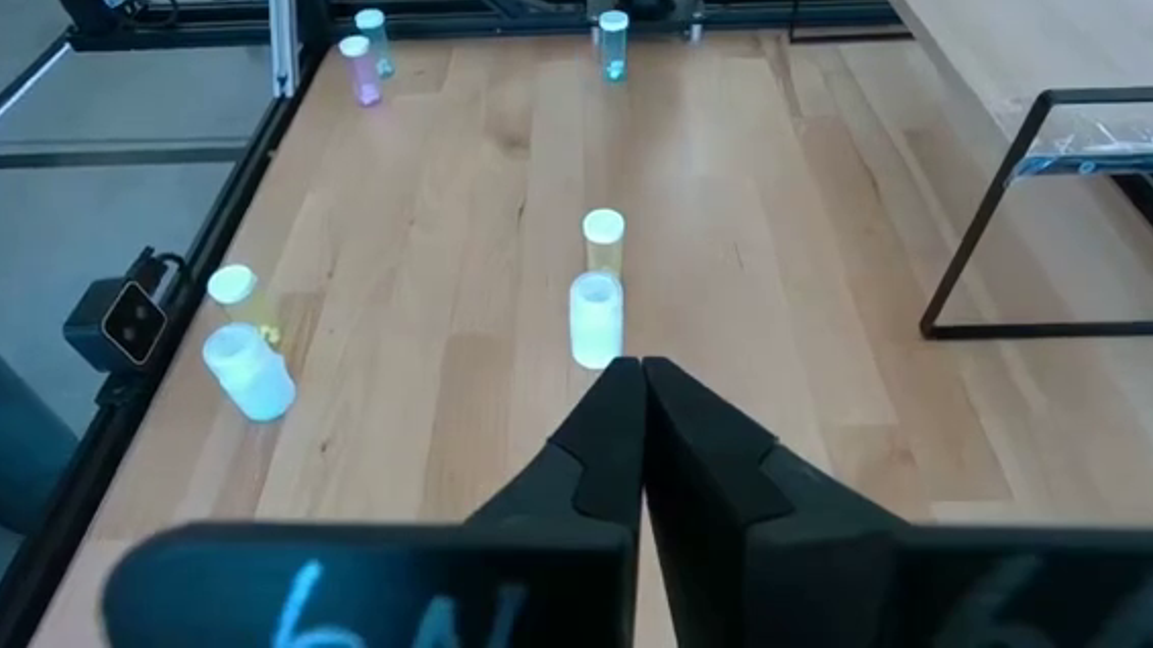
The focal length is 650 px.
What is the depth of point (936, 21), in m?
0.42
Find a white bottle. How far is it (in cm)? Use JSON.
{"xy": [245, 363], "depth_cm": 37.3}
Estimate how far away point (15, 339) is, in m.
1.58
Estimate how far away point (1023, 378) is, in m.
0.41
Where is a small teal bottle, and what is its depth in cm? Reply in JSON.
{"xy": [612, 35], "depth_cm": 62.7}
